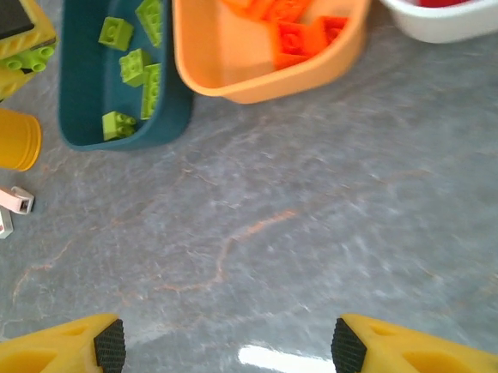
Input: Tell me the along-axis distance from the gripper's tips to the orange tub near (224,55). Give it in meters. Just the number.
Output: 0.314
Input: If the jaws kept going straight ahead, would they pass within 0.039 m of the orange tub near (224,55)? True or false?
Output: False.
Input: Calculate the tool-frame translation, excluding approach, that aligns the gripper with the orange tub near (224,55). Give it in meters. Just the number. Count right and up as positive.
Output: -0.003, 0.059
